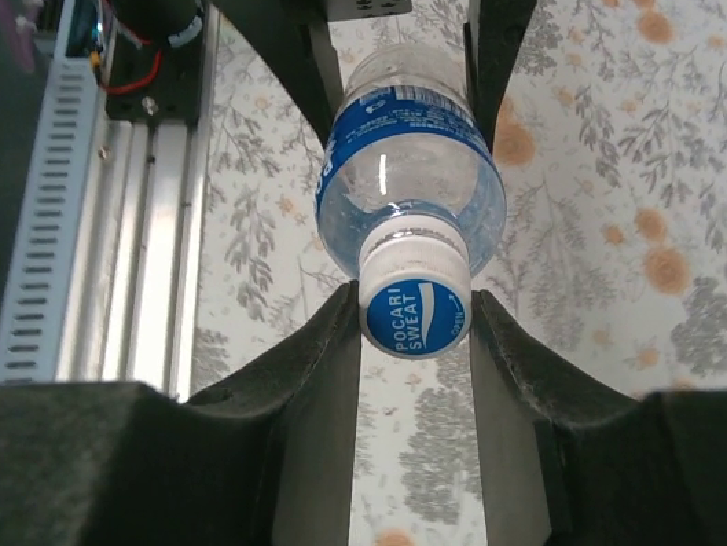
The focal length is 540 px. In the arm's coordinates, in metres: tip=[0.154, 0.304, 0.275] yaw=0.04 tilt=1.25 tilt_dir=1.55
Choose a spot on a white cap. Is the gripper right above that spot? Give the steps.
White cap: pixel (414, 293)
Spot straight below the gripper: (418, 299)
Error right in the picture ≈ -0.004 m
Error up in the picture ≈ -0.003 m
Picture right, in the arm's axes = (cos(yaw), sin(yaw)) = (cos(0.04), sin(0.04)) = (0.999, 0.040)
Picture up, in the arm's axes = (-sin(yaw), cos(yaw)) = (-0.040, 0.999)
Move = error right * picture right + error up * picture up = -0.004 * (0.999, 0.040) + (-0.003) * (-0.040, 0.999) = (-0.004, -0.003) m
New position = tip + move = (0.154, 0.304) + (-0.004, -0.003) = (0.150, 0.301) m
Length of the move = sqrt((-0.004)^2 + (-0.003)^2) = 0.005 m
Lined up (within 0.02 m)? 0.005 < 0.02, so yes
